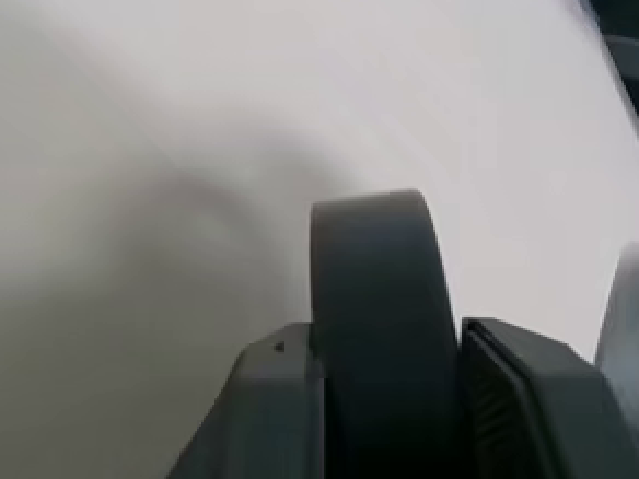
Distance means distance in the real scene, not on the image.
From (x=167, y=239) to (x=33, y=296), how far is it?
30 mm

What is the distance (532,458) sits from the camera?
67mm

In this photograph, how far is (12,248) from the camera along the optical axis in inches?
4.15

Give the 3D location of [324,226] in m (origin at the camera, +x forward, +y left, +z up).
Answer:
(0.105, -0.001, 0.001)

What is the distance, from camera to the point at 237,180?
0.503 feet

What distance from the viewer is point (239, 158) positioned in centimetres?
15.7

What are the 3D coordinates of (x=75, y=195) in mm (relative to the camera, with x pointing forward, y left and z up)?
(119, 33, 6)

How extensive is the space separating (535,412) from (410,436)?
0.042ft

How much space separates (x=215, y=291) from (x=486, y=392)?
6.4 centimetres

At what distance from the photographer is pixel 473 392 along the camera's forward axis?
0.278ft

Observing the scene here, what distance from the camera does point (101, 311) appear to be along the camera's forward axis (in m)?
0.114

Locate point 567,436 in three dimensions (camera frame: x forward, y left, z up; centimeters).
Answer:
(6.8, -2.0, -1.6)

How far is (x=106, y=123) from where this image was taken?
13.1 cm

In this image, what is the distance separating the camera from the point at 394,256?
0.098 m

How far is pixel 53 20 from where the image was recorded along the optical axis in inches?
5.15
